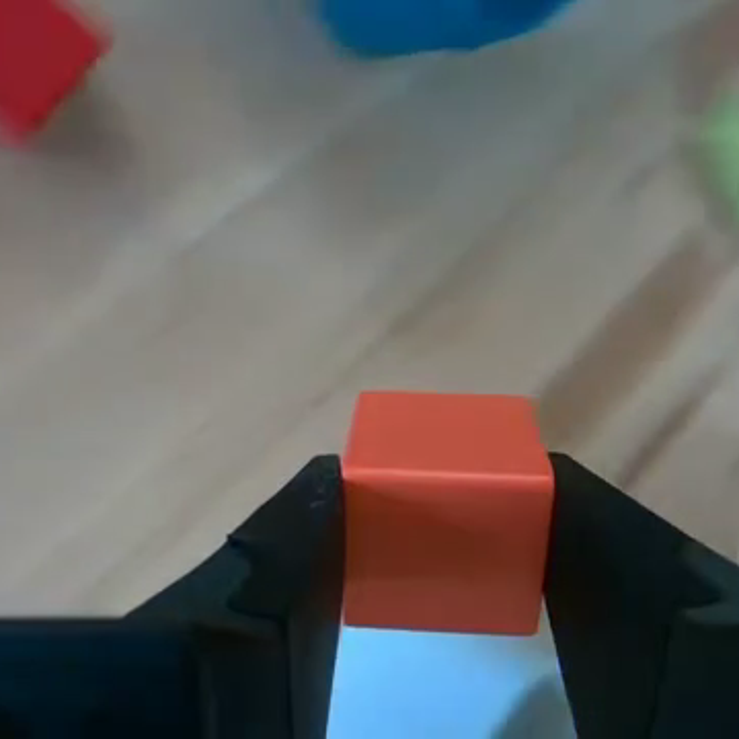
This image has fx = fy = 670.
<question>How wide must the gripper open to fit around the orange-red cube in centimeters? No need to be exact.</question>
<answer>3 cm</answer>
